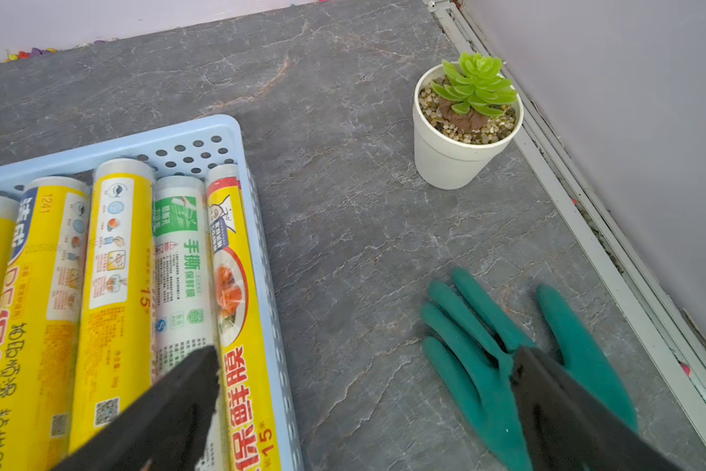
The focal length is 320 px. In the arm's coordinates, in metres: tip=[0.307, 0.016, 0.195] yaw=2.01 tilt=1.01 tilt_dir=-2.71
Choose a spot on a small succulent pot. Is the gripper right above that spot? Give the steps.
Small succulent pot: pixel (466, 122)
Spot straight below the gripper: (360, 389)
Gap right in the picture ≈ 0.089 m
Gap up in the picture ≈ 0.182 m
Picture right, in the arm's axes = (cos(yaw), sin(yaw)) = (cos(2.01), sin(2.01)) = (-0.425, 0.905)
Picture up, in the arm's axes = (-sin(yaw), cos(yaw)) = (-0.905, -0.425)
Move = gap right · picture right + gap up · picture up = 0.089 · (-0.425, 0.905) + 0.182 · (-0.905, -0.425) = (-0.203, 0.003) m
Target = tip + move = (0.307, 0.016) + (-0.203, 0.003) = (0.104, 0.019) m
Distance to move = √((-0.203)² + 0.003²) = 0.203 m
Lined up (within 0.02 m)? 0.203 ≥ 0.02, so no
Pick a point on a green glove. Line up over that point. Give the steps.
Green glove: pixel (487, 356)
Spot straight below the gripper: (360, 389)
Gap right in the picture ≈ 0.100 m
Gap up in the picture ≈ 0.022 m
Picture right, in the arm's axes = (cos(yaw), sin(yaw)) = (cos(2.01), sin(2.01)) = (-0.425, 0.905)
Picture up, in the arm's axes = (-sin(yaw), cos(yaw)) = (-0.905, -0.425)
Move = gap right · picture right + gap up · picture up = 0.100 · (-0.425, 0.905) + 0.022 · (-0.905, -0.425) = (-0.062, 0.081) m
Target = tip + move = (0.307, 0.016) + (-0.062, 0.081) = (0.245, 0.097) m
Distance to move = √((-0.062)² + 0.081²) = 0.102 m
Already lined up (within 0.02 m)? 0.102 ≥ 0.02, so no
